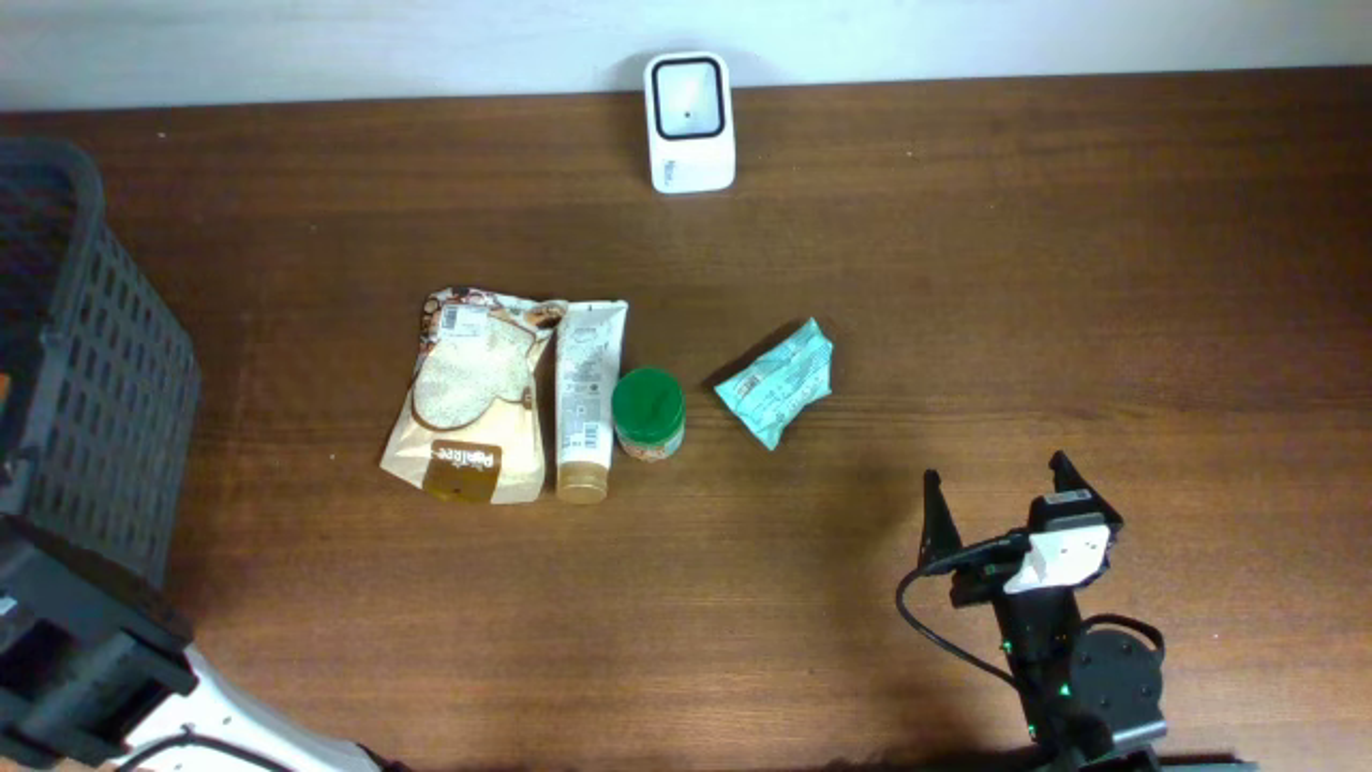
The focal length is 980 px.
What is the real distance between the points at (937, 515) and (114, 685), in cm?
53.3
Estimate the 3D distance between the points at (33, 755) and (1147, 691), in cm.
61.6
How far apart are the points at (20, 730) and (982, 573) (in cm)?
58.2
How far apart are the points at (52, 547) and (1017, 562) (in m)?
0.590
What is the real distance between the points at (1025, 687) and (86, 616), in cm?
57.6
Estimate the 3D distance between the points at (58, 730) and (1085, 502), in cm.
66.0
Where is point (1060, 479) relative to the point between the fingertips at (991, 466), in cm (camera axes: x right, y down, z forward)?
5.3, 1.0, -0.3
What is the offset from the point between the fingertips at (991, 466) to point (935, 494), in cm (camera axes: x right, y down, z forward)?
-5.0, 1.9, -2.6
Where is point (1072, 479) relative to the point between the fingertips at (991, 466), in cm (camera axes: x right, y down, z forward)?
5.4, 0.8, -2.6
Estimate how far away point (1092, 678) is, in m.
0.597
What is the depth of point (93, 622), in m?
0.487
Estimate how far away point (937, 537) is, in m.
0.711
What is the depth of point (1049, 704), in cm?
63.8
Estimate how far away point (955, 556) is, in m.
0.701
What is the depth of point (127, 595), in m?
0.510
